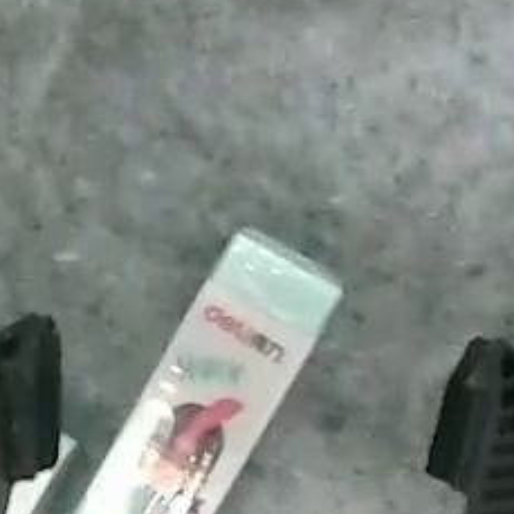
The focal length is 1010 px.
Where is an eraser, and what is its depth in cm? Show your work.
Pixel: (245, 337)
Endpoints: (133, 412), (238, 473)
Size in the image = √((238 − 133)² + (473 − 412)²) = 121 px
Actual size ≈ 1.6 cm
Distance from the camera = focal length × actual size ÷ size in the image = 1010 × 1.6 ÷ 121 = 13.4 cm
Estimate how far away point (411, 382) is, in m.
0.144
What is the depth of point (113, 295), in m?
0.153
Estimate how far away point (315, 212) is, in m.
0.146
